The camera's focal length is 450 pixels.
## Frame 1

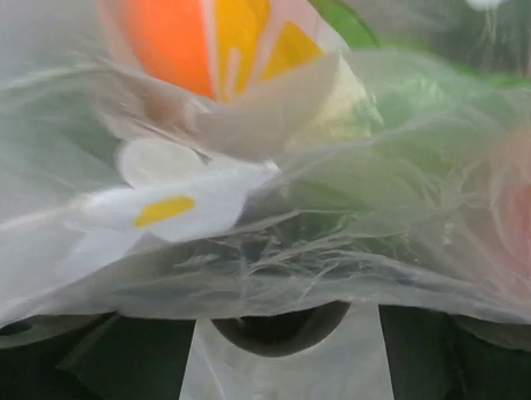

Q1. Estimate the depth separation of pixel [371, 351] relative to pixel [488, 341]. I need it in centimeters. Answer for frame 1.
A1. 14.6

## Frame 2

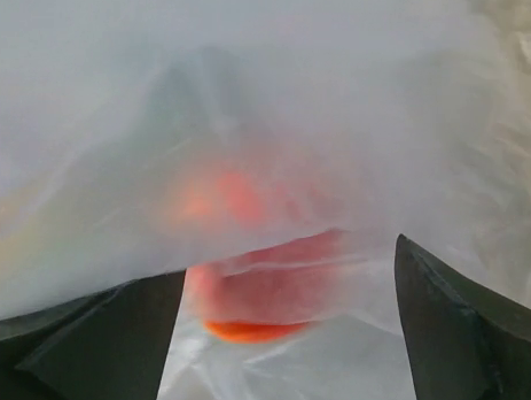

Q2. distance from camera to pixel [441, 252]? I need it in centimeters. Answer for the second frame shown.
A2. 23.2

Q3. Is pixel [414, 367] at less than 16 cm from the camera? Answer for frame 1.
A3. yes

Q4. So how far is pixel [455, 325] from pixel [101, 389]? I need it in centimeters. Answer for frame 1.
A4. 6.3

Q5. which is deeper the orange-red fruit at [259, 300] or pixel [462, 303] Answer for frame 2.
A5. orange-red fruit at [259, 300]

